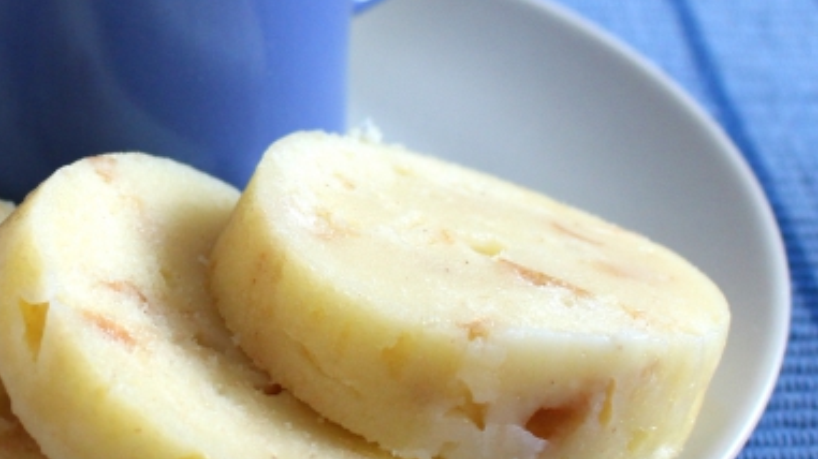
<question>How long is it, the round dumpling slice at (466, 314) (m)? No need to be exact.</question>
<answer>0.06 metres</answer>
<question>I'd like the distance from the camera to the round dumpling slice at (466, 314). Use m. No need to be exact.</question>
<answer>0.36 metres</answer>
